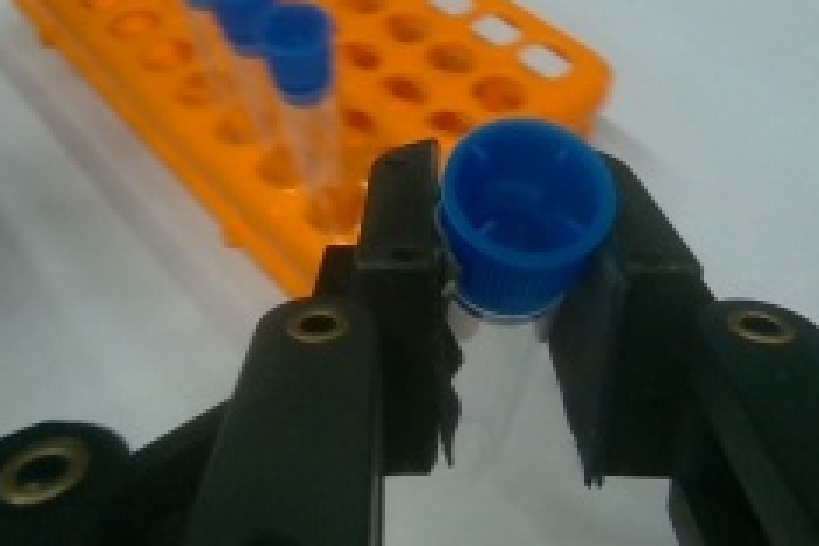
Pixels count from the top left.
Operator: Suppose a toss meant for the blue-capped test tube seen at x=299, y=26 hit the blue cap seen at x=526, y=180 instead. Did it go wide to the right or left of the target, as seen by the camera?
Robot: right
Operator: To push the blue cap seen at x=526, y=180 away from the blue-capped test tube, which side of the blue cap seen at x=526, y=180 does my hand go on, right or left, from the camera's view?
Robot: left
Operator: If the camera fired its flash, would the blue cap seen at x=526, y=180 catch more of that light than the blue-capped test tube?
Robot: yes
